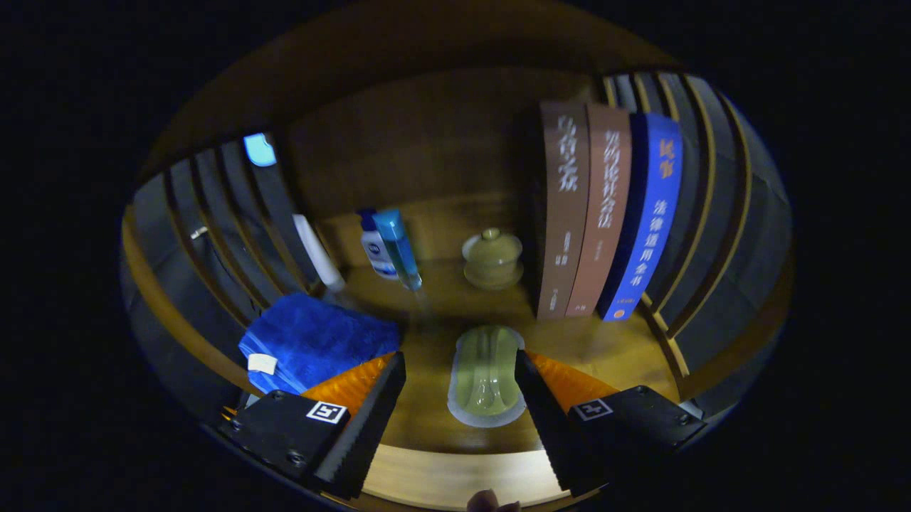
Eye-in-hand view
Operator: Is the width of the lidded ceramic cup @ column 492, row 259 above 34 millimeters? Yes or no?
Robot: yes
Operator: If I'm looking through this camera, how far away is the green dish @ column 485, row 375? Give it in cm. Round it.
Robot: 17 centimeters
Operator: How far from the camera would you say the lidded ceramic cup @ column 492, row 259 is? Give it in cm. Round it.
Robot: 29 centimeters
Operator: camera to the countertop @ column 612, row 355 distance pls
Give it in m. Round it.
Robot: 0.20 meters
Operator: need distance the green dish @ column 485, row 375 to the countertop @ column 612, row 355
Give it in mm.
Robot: 155 millimeters
